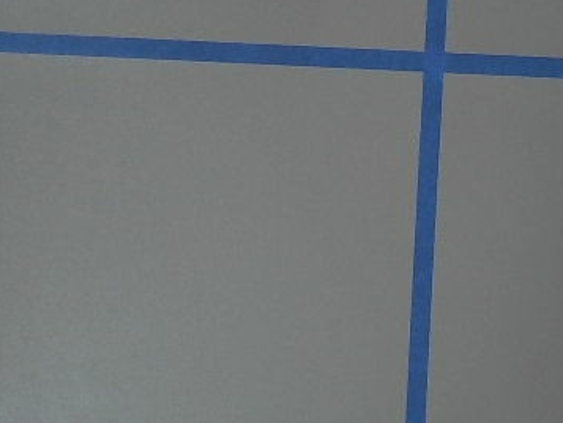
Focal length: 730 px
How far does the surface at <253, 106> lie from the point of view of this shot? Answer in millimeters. The surface at <253, 106> sits about 357 millimeters away.
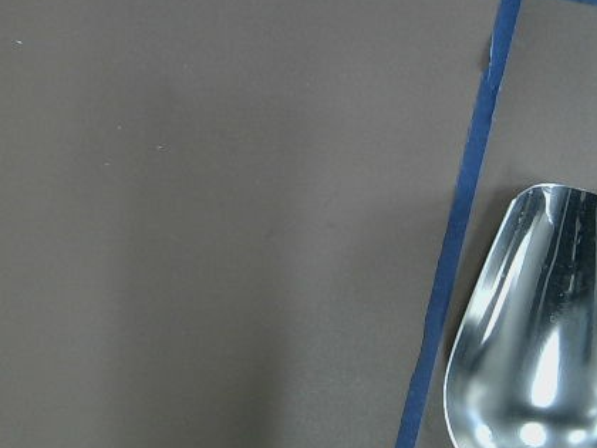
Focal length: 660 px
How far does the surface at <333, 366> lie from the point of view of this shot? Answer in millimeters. The surface at <333, 366> sits about 342 millimeters away.
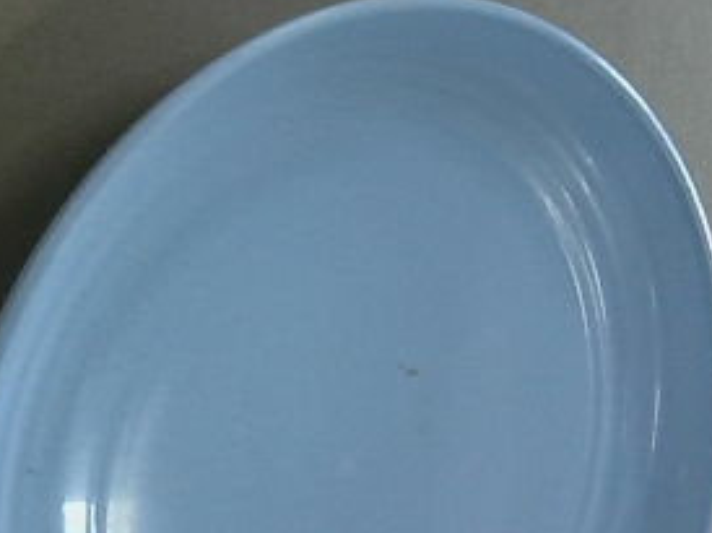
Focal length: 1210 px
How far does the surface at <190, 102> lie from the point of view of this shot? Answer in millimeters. The surface at <190, 102> sits about 198 millimeters away.
